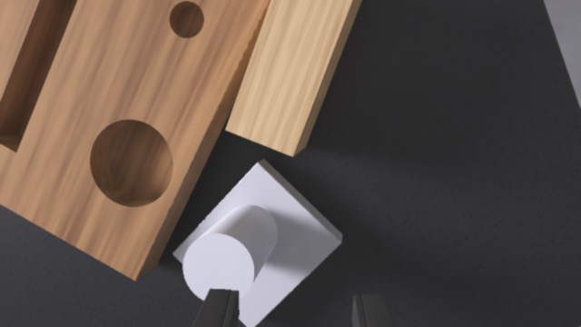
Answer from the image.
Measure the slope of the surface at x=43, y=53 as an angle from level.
about 90 deg

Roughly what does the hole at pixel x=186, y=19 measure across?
about 0.8 inches

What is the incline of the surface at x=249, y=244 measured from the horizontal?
about 89 deg

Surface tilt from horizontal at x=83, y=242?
about 0 deg

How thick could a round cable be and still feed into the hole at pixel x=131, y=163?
about 2.0 inches

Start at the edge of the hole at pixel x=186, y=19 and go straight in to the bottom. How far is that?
about 0.4 inches

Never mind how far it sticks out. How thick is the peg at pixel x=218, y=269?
about 1.3 inches

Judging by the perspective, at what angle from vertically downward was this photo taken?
about 11 deg

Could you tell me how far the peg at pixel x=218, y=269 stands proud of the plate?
about 2.5 inches

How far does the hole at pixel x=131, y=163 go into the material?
about 0.8 inches

